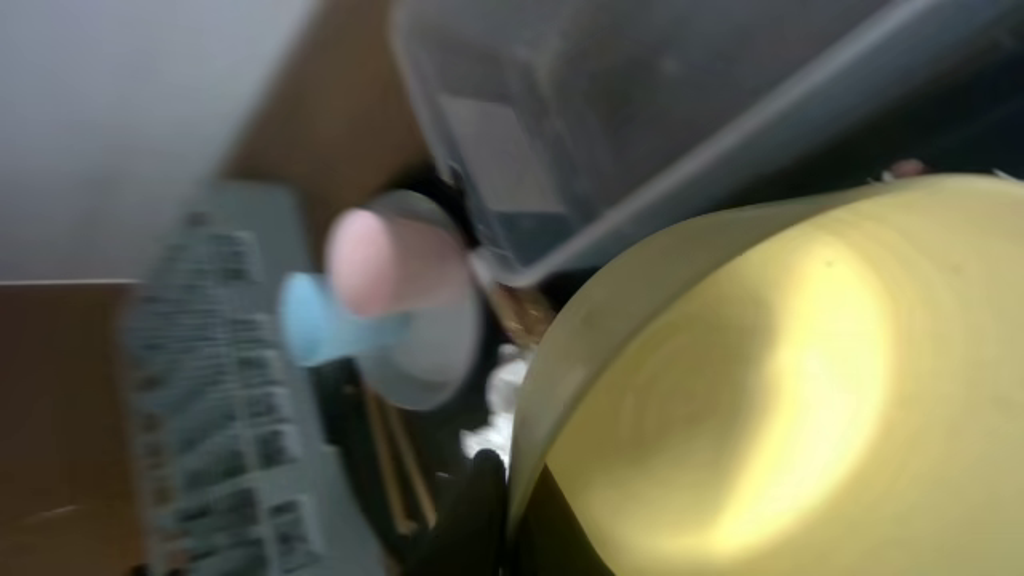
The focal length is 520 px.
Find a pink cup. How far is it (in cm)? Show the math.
Pixel: (396, 256)
Opposite edges: (387, 216), (404, 310)
Span in the image = sqrt((404 - 387)**2 + (310 - 216)**2) = 96 px
Actual span ~ 7.0 cm
Depth = focal length * actual span / span in the image = 520 * 7.0 / 96 = 37.9 cm
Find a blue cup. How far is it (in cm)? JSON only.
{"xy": [328, 335], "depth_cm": 45.9}
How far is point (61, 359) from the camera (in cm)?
91.3
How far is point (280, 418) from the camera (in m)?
0.520
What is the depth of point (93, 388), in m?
0.922
